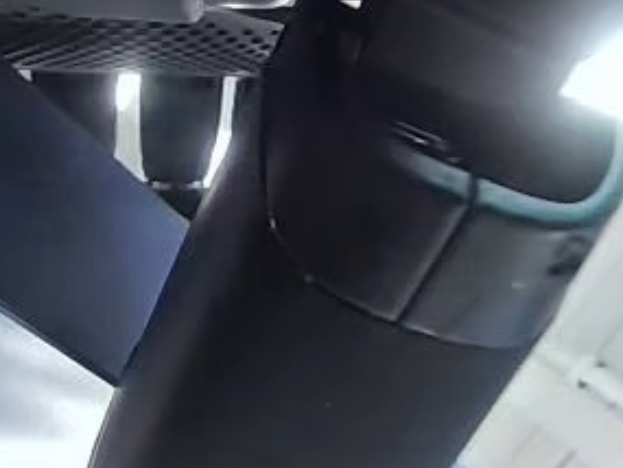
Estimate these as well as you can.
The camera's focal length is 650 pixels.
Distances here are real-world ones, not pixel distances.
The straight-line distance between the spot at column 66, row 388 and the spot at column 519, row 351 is 61 millimeters.
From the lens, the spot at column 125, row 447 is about 59 millimeters away.
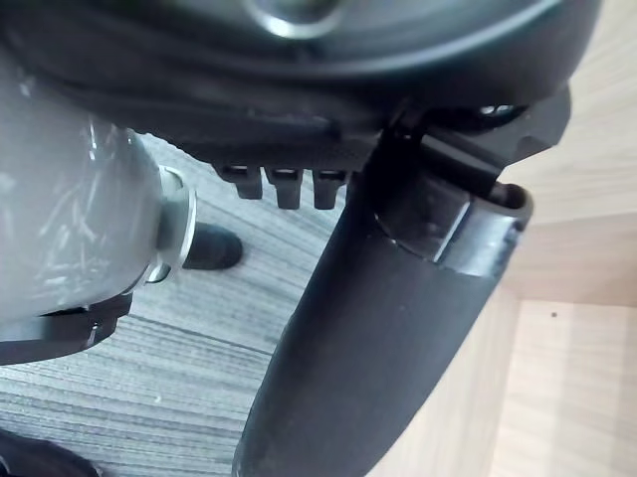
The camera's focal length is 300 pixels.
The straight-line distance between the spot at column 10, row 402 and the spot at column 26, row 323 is 402 millimeters.
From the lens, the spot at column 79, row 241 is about 81 millimeters away.
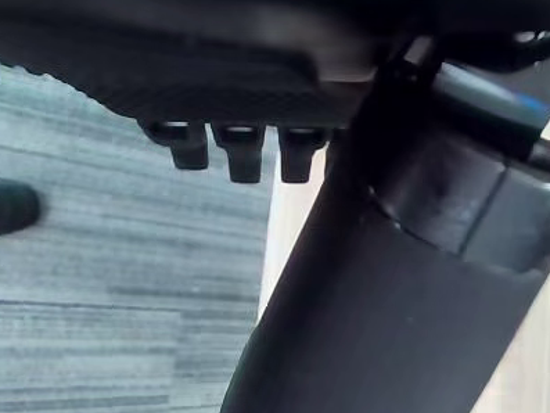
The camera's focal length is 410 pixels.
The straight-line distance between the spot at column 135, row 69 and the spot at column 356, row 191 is 33 millimeters.
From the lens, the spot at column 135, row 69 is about 57 millimeters away.
